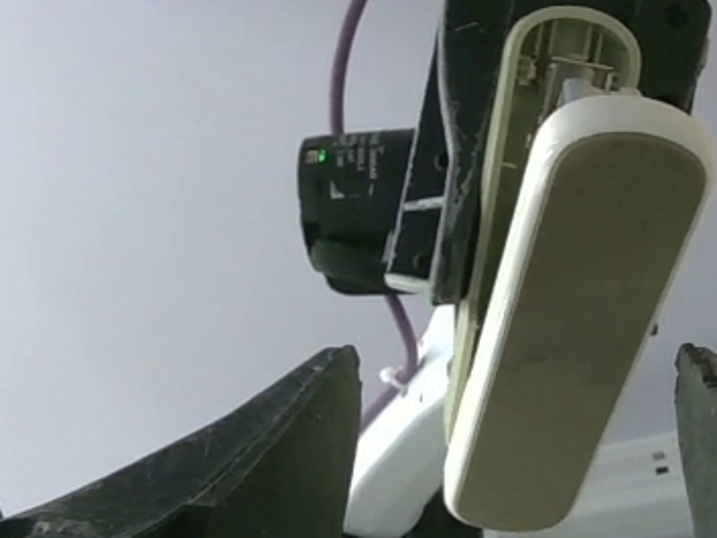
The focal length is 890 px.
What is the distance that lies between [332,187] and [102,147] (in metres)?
0.606

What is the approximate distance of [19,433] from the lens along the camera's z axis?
1.023m

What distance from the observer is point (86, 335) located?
3.175 feet

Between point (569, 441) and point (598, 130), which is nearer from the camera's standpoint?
point (598, 130)

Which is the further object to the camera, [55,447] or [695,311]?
[55,447]

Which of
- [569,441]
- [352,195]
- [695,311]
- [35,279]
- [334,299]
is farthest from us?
[35,279]

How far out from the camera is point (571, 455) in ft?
0.577

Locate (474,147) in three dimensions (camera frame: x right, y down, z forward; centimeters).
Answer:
(2.8, -2.9, 21.1)

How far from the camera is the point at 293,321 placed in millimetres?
911

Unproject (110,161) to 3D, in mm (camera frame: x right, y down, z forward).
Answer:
(-233, -104, 903)

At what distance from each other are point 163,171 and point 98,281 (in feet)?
0.455

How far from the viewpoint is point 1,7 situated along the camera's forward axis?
34.68 inches

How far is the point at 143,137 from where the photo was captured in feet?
2.911

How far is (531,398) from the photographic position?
0.167 m

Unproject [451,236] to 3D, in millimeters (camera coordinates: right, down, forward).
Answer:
(20, -7, 187)

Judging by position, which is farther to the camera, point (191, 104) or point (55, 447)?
point (55, 447)

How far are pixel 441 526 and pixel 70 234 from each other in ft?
1.770

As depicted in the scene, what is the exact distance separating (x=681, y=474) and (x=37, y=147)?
0.682m

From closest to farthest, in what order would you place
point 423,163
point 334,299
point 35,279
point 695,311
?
1. point 423,163
2. point 695,311
3. point 334,299
4. point 35,279

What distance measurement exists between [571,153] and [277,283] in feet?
2.552

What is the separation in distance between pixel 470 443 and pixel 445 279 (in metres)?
0.035

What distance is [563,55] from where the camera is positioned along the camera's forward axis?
7.19 inches

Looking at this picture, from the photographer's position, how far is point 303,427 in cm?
11.6
